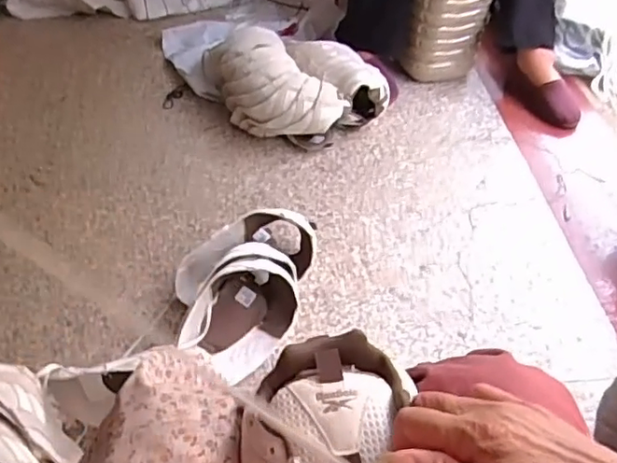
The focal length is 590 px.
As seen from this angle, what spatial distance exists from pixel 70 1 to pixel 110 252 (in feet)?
3.007

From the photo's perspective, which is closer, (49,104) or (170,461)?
(170,461)

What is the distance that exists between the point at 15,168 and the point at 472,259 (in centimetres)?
92.2

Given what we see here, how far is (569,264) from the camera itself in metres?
1.059

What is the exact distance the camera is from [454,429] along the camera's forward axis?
1.029ft

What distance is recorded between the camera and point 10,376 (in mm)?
766

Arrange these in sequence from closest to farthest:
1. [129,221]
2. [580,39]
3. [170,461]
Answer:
1. [170,461]
2. [129,221]
3. [580,39]

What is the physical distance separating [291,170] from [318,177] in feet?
0.198

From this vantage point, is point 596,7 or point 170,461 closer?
point 170,461

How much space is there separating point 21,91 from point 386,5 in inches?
34.90

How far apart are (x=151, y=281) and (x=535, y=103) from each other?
0.933 m

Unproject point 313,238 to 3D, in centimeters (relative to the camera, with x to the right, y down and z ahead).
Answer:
(0.7, 1.1, 97.0)

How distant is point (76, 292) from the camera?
3.244 ft

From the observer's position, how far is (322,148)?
125.3 centimetres

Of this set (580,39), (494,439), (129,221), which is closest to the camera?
(494,439)

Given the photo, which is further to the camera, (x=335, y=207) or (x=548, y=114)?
(x=548, y=114)

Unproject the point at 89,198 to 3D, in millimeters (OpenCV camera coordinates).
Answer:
(-432, -65, 1141)

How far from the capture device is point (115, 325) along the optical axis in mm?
942

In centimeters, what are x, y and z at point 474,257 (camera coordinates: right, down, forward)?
(29.3, 4.5, 106.1)

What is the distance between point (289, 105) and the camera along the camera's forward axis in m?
1.159

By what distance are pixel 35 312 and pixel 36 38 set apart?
3.049 ft

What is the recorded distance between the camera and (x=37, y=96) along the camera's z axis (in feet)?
4.536

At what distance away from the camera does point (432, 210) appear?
1138mm
